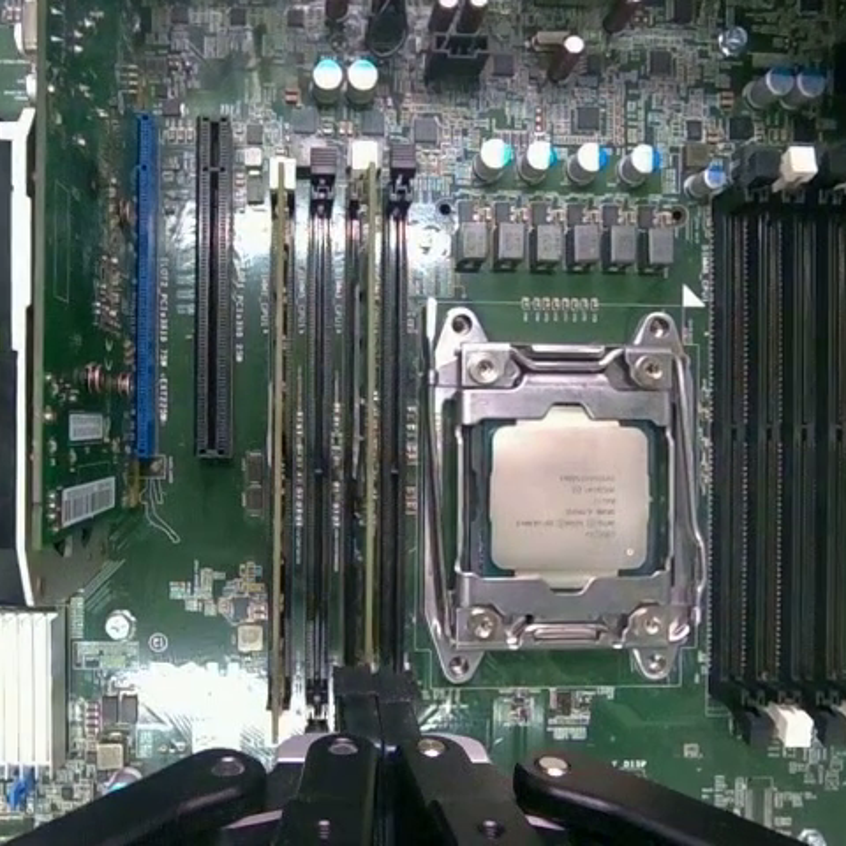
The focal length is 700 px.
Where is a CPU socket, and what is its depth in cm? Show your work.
Location: (564, 545)
Edges: (423, 491), (695, 491)
Span in the image = 695 - 423 = 272 px
True span: about 7.6 cm
Depth = focal length * true span / span in the image = 700 * 7.6 / 272 = 19.6 cm
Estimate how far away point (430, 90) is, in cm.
19.3
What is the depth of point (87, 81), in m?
0.140
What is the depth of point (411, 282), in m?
0.193
